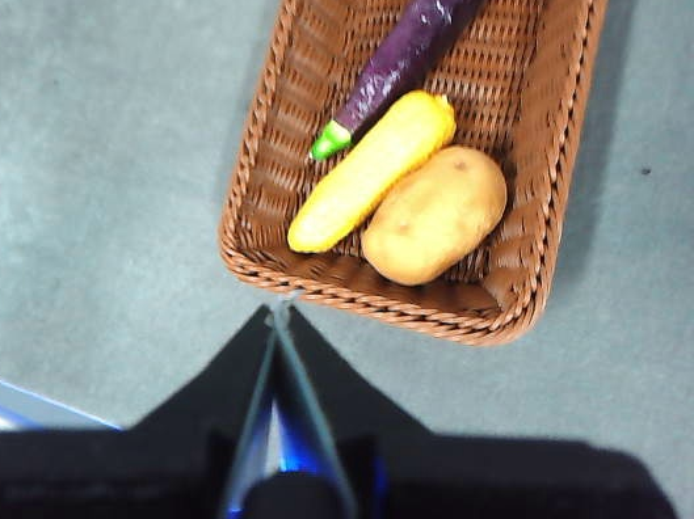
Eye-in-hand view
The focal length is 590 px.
How big is the bumpy yellow vegetable along its longest side (cm)? Leave out the unit. -> 13.3
How far do you reckon the bumpy yellow vegetable @ [373, 169] is from the basket @ [261, 172] (cm)? Leave out the unit. -> 7.3
Jaw opening for the bumpy yellow vegetable (cm)? Leave out the unit. -> 3.5
how far the eggplant @ [416, 32] from the table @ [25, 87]
[cm] Leave out the unit. -> 35.4
The potato or the table: which one is farther away from the camera? -> table
distance from camera to the eggplant (cm)? Leave out the unit. -> 37.6
